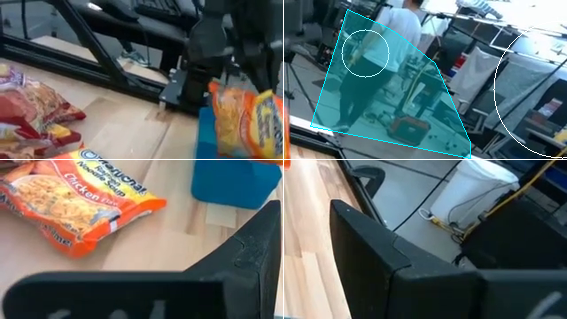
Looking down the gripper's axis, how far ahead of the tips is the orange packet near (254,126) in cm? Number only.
24.4
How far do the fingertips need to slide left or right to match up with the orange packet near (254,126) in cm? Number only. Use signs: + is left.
4.4
